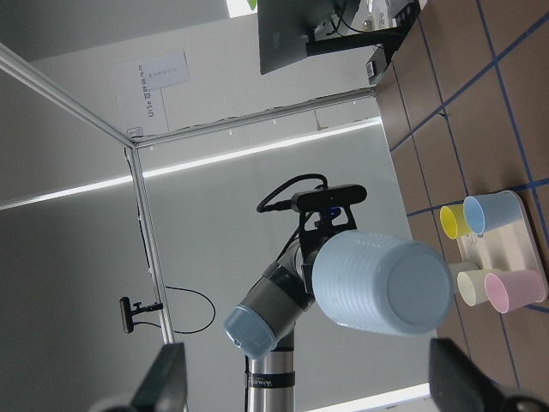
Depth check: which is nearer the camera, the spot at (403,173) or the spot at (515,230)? spot at (515,230)
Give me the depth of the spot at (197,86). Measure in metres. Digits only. 2.67
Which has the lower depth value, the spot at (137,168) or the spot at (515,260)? spot at (515,260)
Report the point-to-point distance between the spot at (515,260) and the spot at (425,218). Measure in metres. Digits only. 0.44
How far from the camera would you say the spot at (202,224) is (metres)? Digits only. 2.49
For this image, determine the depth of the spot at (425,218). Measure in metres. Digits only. 1.24
